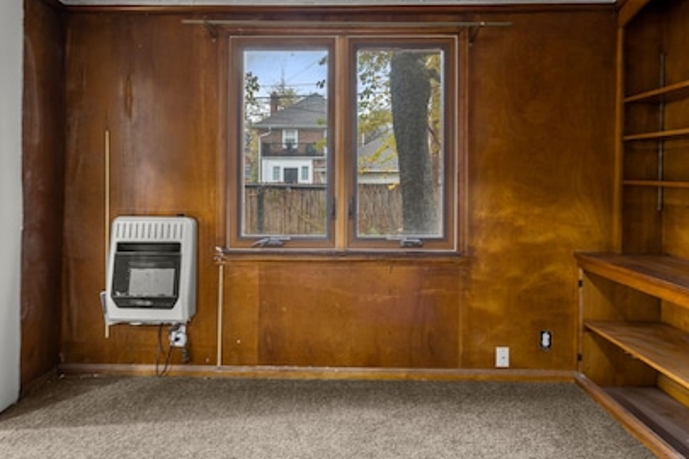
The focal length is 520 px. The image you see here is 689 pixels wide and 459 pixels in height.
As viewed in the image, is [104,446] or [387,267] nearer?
[104,446]

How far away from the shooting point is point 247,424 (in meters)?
2.63

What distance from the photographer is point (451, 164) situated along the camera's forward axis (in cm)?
316

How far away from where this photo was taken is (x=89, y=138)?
10.4ft

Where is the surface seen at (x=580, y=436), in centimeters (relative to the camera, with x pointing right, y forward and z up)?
(112, 255, -97)

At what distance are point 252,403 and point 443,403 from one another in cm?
102

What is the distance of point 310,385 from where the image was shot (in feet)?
10.2

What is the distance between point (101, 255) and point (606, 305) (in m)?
3.05

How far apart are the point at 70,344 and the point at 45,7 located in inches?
79.7

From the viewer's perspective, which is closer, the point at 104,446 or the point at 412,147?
the point at 104,446

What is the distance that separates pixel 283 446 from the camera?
243 cm

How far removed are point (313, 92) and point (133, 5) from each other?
1216 millimetres

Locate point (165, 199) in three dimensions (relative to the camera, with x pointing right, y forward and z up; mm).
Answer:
(-1104, 3185, 191)

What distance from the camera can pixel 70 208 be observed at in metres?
3.20

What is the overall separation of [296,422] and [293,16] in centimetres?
229

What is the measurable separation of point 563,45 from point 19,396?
369 cm

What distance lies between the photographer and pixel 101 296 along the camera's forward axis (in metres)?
3.15

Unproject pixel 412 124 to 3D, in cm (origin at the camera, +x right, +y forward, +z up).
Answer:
(42, 316, 65)

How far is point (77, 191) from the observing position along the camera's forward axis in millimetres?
3188

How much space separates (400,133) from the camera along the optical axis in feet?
10.4

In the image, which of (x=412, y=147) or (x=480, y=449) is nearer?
(x=480, y=449)
